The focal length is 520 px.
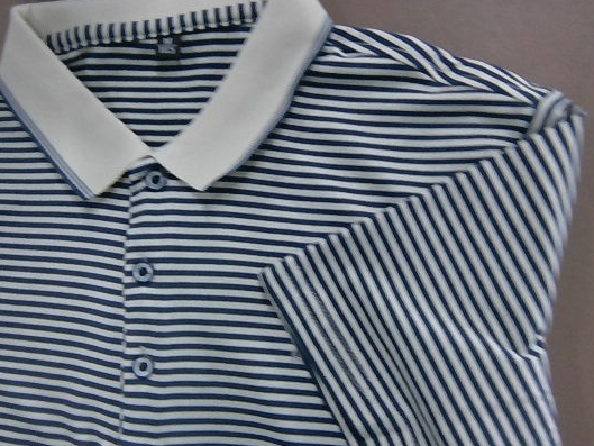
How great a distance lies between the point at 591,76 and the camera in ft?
0.84

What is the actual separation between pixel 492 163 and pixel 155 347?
193 mm

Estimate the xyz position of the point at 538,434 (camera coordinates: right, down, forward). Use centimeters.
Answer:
(10.6, 9.3, 22.6)

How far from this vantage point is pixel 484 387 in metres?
0.23

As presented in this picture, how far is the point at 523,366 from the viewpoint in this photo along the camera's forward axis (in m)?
0.23

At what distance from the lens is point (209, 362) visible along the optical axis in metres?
0.27

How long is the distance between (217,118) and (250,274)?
0.09 meters

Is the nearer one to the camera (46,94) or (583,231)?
(583,231)

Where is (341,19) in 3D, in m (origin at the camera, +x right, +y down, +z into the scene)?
(0.024, -0.110, 0.282)

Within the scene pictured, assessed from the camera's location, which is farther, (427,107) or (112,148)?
(112,148)

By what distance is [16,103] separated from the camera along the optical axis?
29.6 cm

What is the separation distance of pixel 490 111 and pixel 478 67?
0.079 ft

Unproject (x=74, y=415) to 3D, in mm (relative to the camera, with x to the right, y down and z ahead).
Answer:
(-116, 100, 272)

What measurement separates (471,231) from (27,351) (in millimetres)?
240

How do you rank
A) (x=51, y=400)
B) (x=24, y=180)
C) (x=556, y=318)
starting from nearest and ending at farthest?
(x=556, y=318)
(x=51, y=400)
(x=24, y=180)

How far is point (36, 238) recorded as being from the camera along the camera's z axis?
0.29 meters

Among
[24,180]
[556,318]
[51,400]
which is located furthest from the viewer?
[24,180]

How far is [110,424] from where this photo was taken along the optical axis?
269 millimetres

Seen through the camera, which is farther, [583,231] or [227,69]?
[227,69]

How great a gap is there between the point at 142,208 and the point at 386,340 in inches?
5.74

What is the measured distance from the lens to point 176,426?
264mm

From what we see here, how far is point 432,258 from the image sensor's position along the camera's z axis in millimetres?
253

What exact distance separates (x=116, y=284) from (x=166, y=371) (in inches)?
2.09
